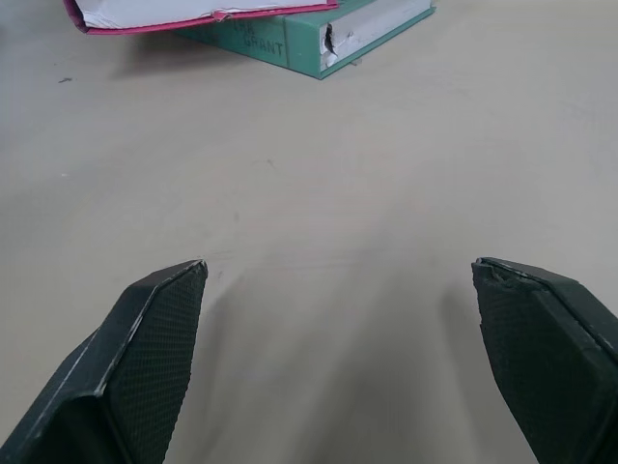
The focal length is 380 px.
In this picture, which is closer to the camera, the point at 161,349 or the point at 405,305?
the point at 161,349

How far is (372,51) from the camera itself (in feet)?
0.824

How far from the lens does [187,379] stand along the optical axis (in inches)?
3.24

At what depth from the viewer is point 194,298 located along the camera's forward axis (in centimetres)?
9.1

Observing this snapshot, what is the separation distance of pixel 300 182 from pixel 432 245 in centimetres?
5.8

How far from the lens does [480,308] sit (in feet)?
0.301

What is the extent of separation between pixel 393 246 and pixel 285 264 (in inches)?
1.47

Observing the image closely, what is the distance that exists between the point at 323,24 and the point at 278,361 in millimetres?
188

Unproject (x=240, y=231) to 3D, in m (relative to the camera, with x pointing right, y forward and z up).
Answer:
(-0.023, 0.140, 0.000)

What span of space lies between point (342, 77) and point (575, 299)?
19.2cm

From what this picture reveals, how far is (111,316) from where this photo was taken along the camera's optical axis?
0.067 m

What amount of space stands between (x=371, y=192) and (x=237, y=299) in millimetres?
67

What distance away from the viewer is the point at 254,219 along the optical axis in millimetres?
144

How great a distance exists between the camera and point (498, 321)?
8.4cm

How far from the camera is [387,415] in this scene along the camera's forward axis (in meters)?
0.094

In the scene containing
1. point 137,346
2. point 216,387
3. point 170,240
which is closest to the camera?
point 137,346

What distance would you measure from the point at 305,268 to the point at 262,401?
0.145 ft

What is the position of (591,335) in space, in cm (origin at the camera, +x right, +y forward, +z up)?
(4.6, 6.1, -1.7)

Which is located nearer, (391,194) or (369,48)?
(391,194)

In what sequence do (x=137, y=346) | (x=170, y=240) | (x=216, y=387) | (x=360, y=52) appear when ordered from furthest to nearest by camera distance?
(x=360, y=52)
(x=170, y=240)
(x=216, y=387)
(x=137, y=346)

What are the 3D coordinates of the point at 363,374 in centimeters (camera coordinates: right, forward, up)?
(1.6, 10.2, -3.8)

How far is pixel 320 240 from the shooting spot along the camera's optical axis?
0.444 ft

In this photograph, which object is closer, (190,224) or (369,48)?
(190,224)
